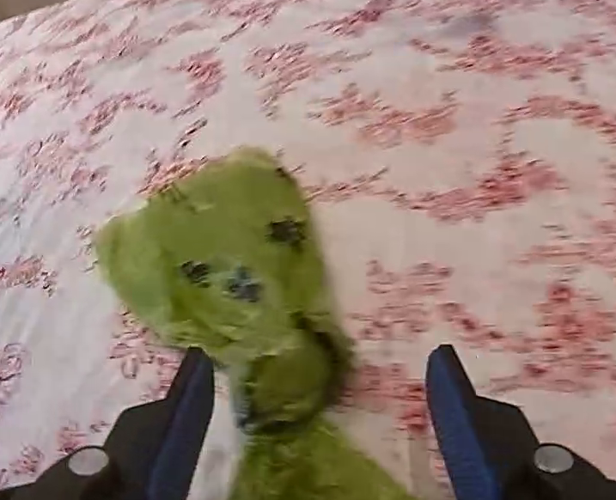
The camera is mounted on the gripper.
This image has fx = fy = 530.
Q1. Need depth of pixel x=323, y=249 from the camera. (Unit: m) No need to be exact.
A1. Pixel x=323, y=249 sits about 0.19 metres away.

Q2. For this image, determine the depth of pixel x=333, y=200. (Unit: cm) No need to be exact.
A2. Around 20 centimetres.

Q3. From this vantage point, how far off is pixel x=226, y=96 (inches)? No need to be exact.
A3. The depth is 11 inches.

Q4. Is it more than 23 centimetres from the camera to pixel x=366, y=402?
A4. no

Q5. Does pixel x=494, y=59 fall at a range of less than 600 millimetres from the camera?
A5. yes

